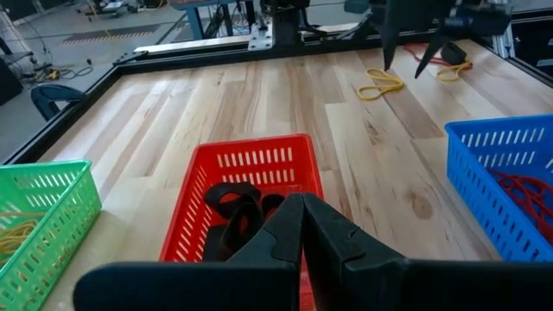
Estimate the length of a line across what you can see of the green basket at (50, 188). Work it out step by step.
Real size: about 12.1 cm
Edges: (50, 163), (50, 290)
Apparent size = 290 - 163 = 127 px
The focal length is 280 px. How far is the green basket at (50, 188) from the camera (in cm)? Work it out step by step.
Depth = focal length * real size / apparent size = 280 * 12.1 / 127 = 26.7 cm
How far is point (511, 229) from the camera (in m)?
0.189
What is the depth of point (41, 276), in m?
0.222
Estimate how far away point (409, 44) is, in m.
0.559
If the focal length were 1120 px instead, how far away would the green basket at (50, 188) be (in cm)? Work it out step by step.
Depth = focal length * real size / apparent size = 1120 * 12.1 / 127 = 106.7 cm
